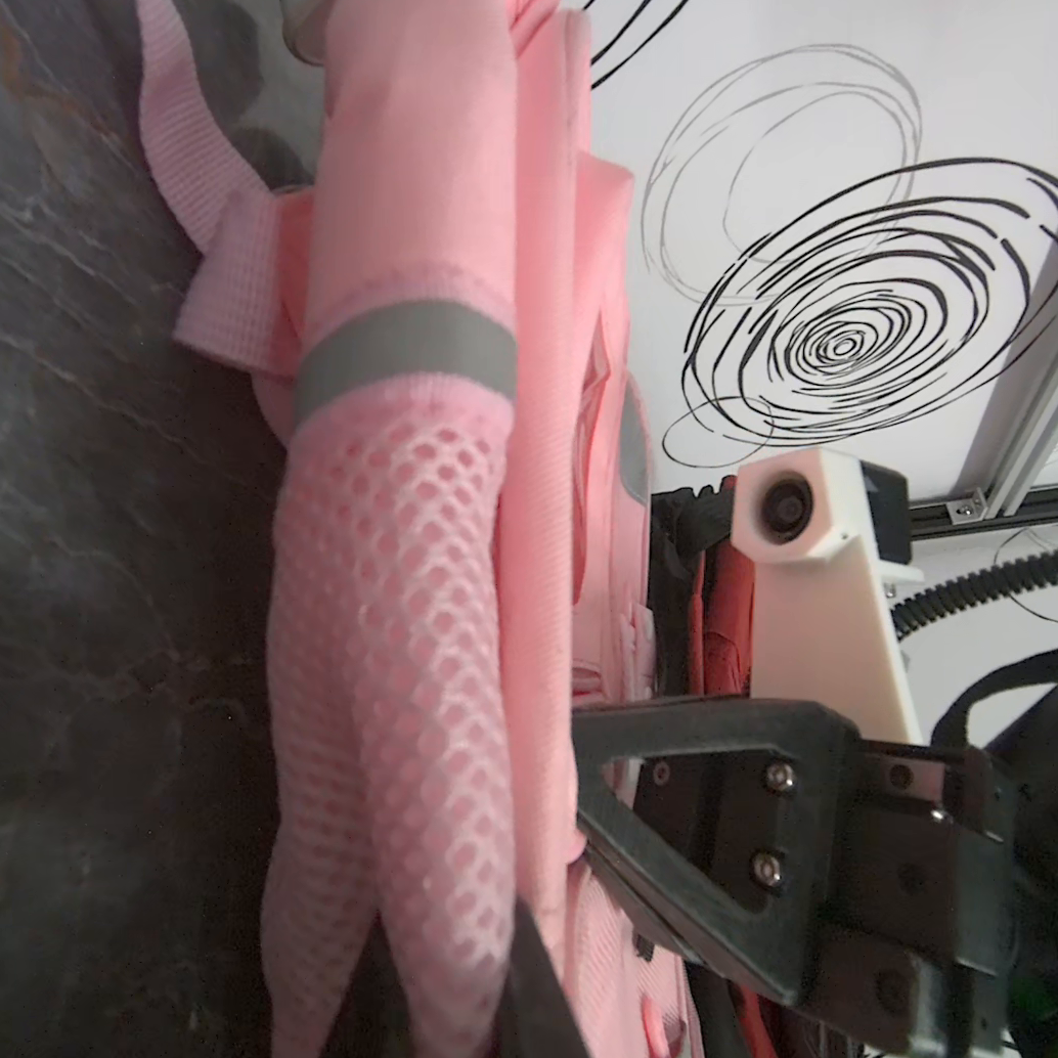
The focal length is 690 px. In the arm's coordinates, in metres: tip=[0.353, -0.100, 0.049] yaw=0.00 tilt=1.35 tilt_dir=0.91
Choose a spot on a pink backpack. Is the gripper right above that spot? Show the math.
Pink backpack: pixel (409, 294)
Where the gripper would land: (190, 912)
Error right in the picture ≈ -0.041 m (measured in the arm's xy plane; from this camera angle, the point appears right of the landing spot)
Error up in the picture ≈ 0.067 m
Picture right, in the arm's axes = (cos(yaw), sin(yaw)) = (cos(0.00), sin(0.00)) = (1.000, 0.000)
Picture up, in the arm's axes = (-sin(yaw), cos(yaw)) = (0.000, 1.000)
Move = error right × picture right + error up × picture up = -0.041 × (1.000, 0.000) + 0.067 × (0.000, 1.000) = (-0.041, 0.067) m
Goal = tip + move = (0.353, -0.100) + (-0.041, 0.067) = (0.312, -0.033) m
Length of the move = √((-0.041)² + 0.067²) = 0.079 m
Lined up (within 0.02 m)? 0.079 ≥ 0.02, so no
